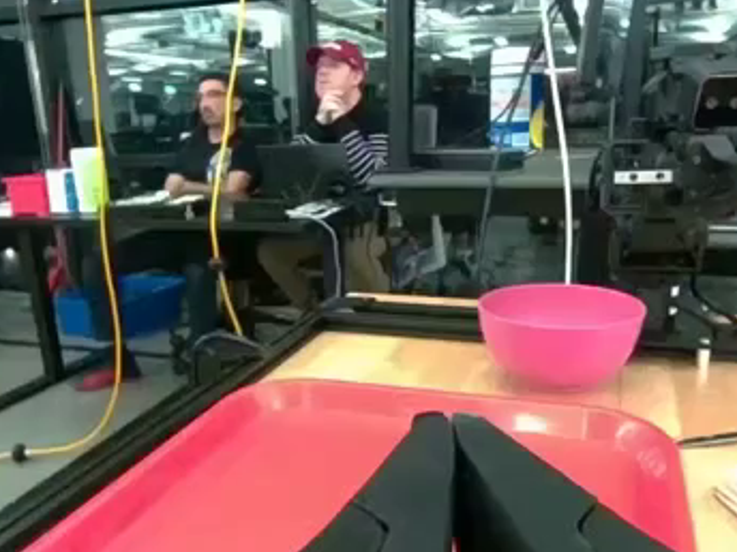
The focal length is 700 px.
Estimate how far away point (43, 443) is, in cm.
247.0
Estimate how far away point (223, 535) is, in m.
0.438
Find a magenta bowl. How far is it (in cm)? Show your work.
Location: (560, 330)
Opposite edges: (483, 332), (635, 340)
Size in pixels = sqrt((635 - 483)^2 + (340 - 332)^2) = 152 px
True size: about 13.1 cm
Depth = focal length * true size / size in pixels = 700 * 13.1 / 152 = 60.3 cm
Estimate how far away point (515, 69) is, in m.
1.351
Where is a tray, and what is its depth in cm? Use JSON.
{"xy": [213, 512], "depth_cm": 46.5}
